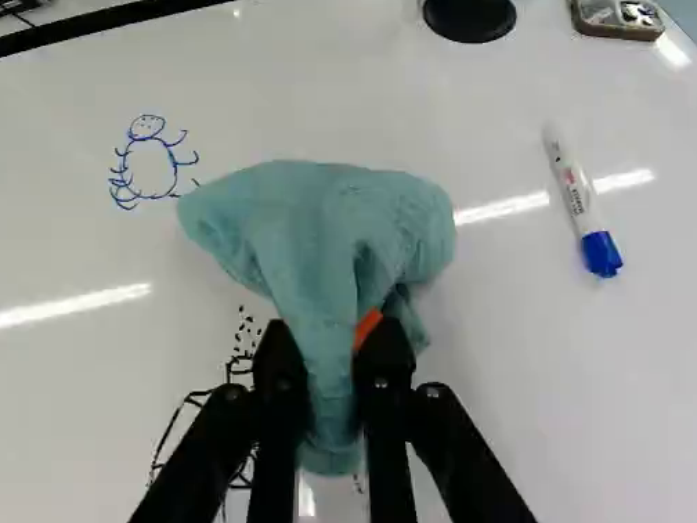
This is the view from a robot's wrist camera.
the blue doodle @ (154, 169) ↔ the spot at (670, 98) distance (meters): 0.440
measured distance the blue-capped marker @ (582, 204) to the spot at (445, 336) (meters): 0.135
the blue-capped marker @ (582, 204) camera depth (meters): 0.236
which farther the white bench @ (649, 365) vs the spot at (191, 183): spot at (191, 183)
far object the spot at (670, 98) vs the spot at (598, 274): spot at (670, 98)
